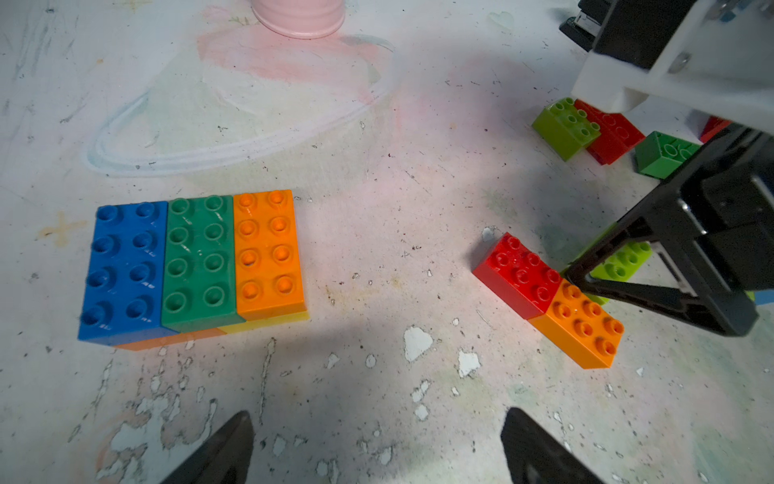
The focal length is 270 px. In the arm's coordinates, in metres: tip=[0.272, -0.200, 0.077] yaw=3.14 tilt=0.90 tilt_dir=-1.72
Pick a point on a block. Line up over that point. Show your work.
Block: at (512, 271)
Going straight down, the gripper lands at: (357, 402)
Gap right in the image ≈ 0.098 m
Gap up in the image ≈ 0.071 m
Image right, in the arm's axes = (cos(yaw), sin(yaw)) = (cos(3.14), sin(3.14)) = (-1.000, 0.002)
Image up, in the arm's axes = (-sin(yaw), cos(yaw)) = (-0.002, -1.000)
Move = gap right × image right + gap up × image up = 0.098 × (-1.000, 0.002) + 0.071 × (-0.002, -1.000) = (-0.098, -0.071) m
Goal = tip + move = (0.272, -0.200) + (-0.098, -0.071) = (0.174, -0.271) m
Distance to move = √((-0.098)² + (-0.071)²) = 0.121 m
Lined up before the move (within 0.02 m)? 0.121 ≥ 0.02, so no
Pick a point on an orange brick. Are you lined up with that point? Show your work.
Orange brick: at (576, 323)
Going straight down, the gripper lands at: (357, 402)
Gap right in the image ≈ 0.135 m
Gap up in the image ≈ 0.040 m
Image right, in the arm's axes = (cos(yaw), sin(yaw)) = (cos(3.14), sin(3.14)) = (-1.000, 0.002)
Image up, in the arm's axes = (-sin(yaw), cos(yaw)) = (-0.002, -1.000)
Move = gap right × image right + gap up × image up = 0.135 × (-1.000, 0.002) + 0.040 × (-0.002, -1.000) = (-0.135, -0.040) m
Goal = tip + move = (0.272, -0.200) + (-0.135, -0.040) = (0.137, -0.240) m
Distance to move = √((-0.135)² + (-0.040)²) = 0.141 m
Lined up (within 0.02 m)? 0.141 ≥ 0.02, so no
